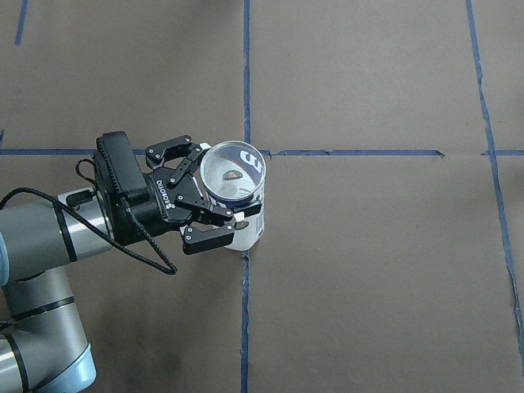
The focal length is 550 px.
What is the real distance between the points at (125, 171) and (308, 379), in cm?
40.7
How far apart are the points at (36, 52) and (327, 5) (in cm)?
52.1
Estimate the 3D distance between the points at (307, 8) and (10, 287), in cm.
69.2
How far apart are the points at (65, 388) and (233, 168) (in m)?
0.340
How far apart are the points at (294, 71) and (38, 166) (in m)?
0.453
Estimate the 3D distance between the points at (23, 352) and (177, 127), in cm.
43.7
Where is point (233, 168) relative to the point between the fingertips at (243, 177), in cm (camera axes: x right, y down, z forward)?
-1.5, -1.6, 6.0
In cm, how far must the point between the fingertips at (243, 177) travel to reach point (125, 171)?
17.7
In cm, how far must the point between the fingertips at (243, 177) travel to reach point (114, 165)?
18.4
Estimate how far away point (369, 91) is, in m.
0.940
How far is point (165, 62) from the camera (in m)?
0.957
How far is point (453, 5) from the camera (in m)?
1.006
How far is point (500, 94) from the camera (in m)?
0.939
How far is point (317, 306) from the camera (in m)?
0.809
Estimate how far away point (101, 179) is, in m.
0.549
